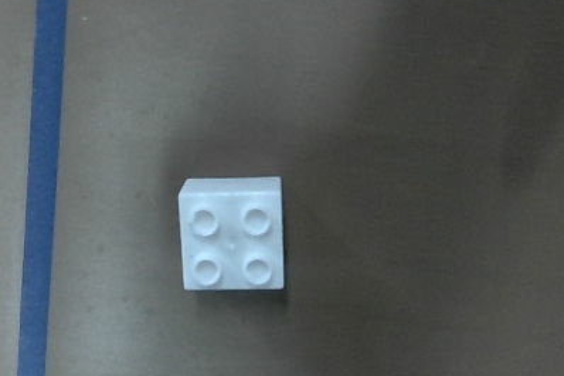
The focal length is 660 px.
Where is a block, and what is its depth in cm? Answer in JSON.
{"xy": [231, 222], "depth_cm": 18.8}
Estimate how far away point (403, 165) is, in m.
0.187
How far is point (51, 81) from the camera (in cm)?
18.7
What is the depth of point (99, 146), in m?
0.190
